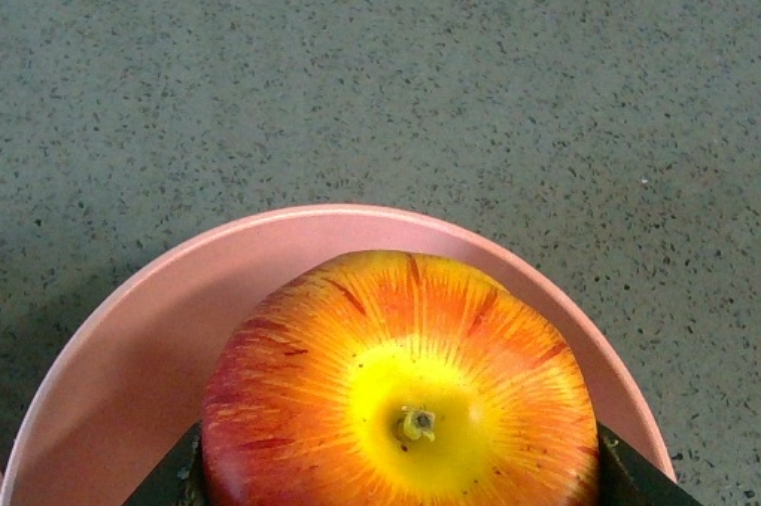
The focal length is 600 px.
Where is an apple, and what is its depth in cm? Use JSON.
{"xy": [399, 438], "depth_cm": 8.5}
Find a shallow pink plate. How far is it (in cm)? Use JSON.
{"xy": [118, 396], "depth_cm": 12.6}
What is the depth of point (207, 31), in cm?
23.9
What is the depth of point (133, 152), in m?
0.210
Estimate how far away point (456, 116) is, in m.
0.233
